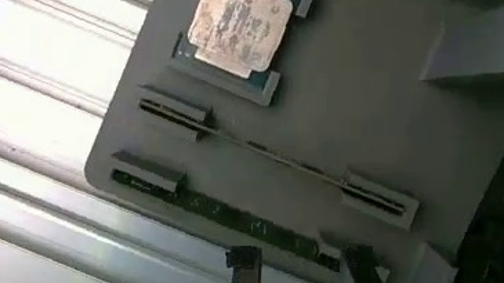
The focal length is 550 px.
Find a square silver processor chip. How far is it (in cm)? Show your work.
Pixel: (243, 8)
Opposite edges: (197, 4), (280, 38)
Span in pixels = √((280 - 197)² + (38 - 4)²) = 90 px
True span ≈ 4.4 cm
Depth = focal length · true span / span in pixels = 550 · 4.4 / 90 = 26.9 cm
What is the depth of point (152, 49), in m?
0.279
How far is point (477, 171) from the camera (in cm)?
28.1
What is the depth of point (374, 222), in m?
0.281
